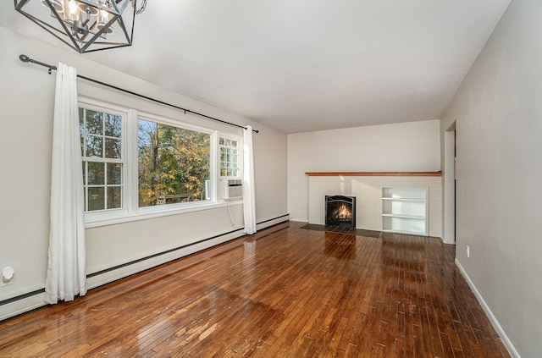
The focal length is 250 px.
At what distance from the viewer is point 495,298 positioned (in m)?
2.22

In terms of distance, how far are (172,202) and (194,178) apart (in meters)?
0.62

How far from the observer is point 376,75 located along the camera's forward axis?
11.1 ft

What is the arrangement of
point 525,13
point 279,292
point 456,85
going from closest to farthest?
point 525,13 → point 279,292 → point 456,85

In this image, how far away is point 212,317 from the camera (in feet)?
7.68

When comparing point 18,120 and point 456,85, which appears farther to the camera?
point 456,85

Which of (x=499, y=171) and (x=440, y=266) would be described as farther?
(x=440, y=266)

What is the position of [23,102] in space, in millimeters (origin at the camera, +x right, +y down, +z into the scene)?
(-2455, -755, 2445)

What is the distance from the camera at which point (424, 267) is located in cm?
368

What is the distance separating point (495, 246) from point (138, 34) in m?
3.88

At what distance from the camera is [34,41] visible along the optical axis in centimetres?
252

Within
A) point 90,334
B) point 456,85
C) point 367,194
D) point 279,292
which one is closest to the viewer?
point 90,334

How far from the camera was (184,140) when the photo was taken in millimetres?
4328

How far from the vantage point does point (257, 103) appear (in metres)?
4.65

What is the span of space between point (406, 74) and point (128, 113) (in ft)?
12.6

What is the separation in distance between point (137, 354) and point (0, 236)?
177cm

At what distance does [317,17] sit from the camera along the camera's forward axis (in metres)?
2.13

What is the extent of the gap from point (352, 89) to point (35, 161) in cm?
411

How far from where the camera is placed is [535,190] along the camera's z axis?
1.58 metres

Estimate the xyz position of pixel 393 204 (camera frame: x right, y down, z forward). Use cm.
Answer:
(308, 64, 621)

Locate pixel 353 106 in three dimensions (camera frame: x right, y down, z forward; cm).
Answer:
(159, -140, 476)

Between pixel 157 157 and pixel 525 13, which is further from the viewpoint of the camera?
pixel 157 157

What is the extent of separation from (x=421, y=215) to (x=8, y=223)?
7.00 metres
